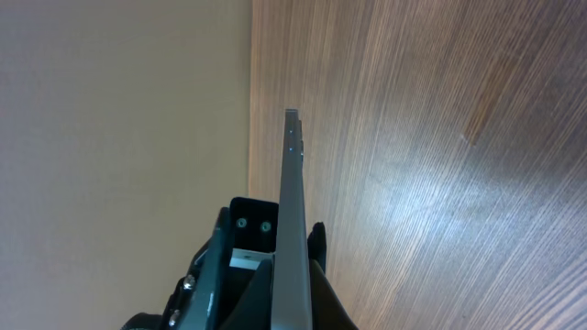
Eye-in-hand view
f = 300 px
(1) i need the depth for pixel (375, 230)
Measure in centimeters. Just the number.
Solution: 44.8
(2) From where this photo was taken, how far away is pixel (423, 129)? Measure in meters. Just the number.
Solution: 0.345
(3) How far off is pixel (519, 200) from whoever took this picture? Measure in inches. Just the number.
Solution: 11.6
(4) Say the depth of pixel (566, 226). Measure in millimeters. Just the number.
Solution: 272
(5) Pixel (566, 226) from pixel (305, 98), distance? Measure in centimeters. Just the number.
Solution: 34.6
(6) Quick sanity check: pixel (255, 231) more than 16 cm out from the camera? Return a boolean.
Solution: true
